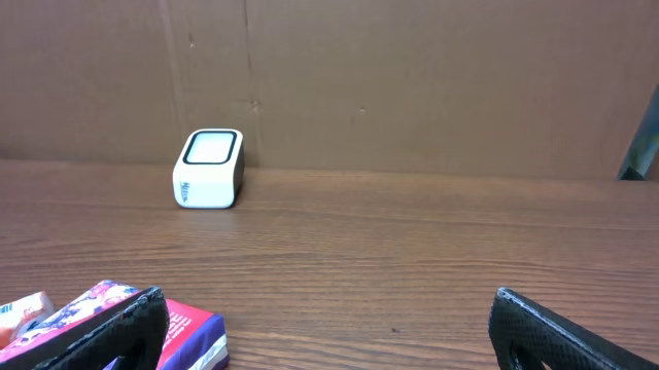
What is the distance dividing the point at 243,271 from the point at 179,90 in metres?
0.390

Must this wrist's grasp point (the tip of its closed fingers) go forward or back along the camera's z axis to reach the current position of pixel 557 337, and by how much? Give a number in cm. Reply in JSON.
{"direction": "back", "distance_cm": 2.7}

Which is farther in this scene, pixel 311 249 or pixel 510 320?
pixel 311 249

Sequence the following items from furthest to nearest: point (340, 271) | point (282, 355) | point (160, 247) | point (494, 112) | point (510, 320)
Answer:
point (494, 112)
point (160, 247)
point (340, 271)
point (282, 355)
point (510, 320)

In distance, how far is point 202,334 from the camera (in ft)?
0.802

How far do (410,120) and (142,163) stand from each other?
0.527m

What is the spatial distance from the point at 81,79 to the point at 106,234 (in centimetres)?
34.8

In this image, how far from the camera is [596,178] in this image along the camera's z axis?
0.612 m

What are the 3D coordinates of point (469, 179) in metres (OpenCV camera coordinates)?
(0.262, -0.008, 0.613)

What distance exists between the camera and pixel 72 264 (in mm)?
389

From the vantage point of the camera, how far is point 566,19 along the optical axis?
0.505 metres

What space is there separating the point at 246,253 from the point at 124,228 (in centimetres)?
18.9

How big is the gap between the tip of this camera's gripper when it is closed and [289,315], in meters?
0.252

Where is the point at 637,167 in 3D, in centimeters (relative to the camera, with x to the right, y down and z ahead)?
(56.1, -3.0, 59.6)

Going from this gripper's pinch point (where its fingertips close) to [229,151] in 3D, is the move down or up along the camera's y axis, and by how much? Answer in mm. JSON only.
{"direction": "up", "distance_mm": 85}

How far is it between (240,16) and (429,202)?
431 mm

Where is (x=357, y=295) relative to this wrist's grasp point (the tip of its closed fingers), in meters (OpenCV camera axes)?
(0.033, 0.083, 0.256)

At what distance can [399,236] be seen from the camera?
44.8cm

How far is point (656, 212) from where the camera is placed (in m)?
0.515

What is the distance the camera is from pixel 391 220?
0.486 metres

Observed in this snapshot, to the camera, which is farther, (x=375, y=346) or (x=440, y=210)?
(x=440, y=210)

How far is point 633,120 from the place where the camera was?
1.843 ft

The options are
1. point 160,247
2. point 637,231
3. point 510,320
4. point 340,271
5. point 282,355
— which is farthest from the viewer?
point 637,231

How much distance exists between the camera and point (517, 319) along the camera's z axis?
0.081 m

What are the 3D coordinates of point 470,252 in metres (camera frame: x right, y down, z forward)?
(0.181, 0.087, 0.420)

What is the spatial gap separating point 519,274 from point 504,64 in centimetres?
34.7

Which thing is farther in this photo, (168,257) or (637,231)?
(637,231)
